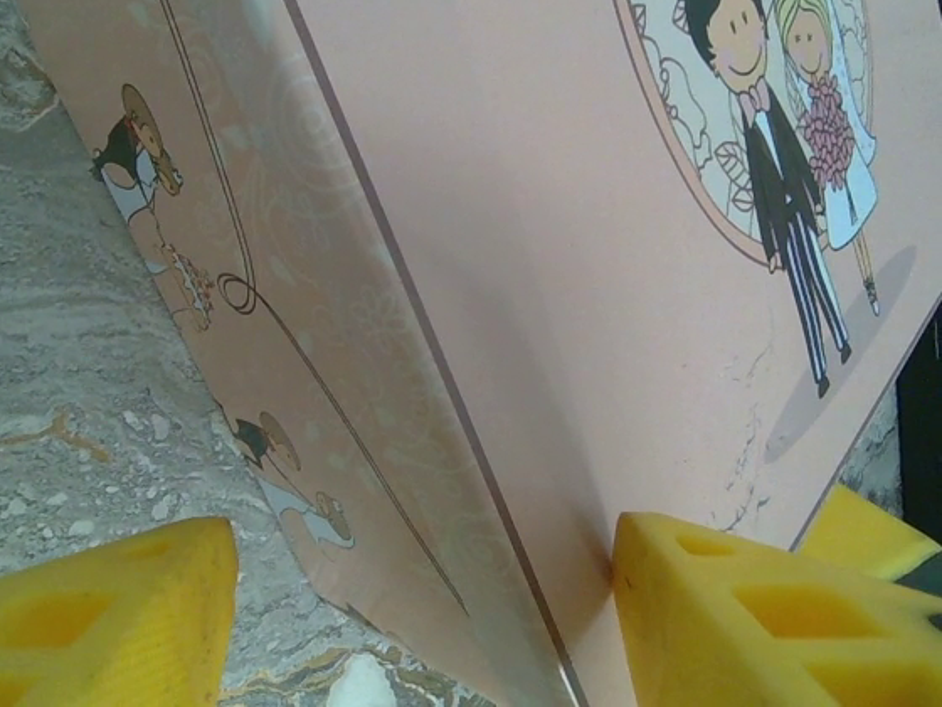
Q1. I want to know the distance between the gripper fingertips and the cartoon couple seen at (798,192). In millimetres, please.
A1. 108 mm

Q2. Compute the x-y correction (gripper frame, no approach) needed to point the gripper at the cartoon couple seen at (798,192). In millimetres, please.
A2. right: 79 mm / up: 33 mm

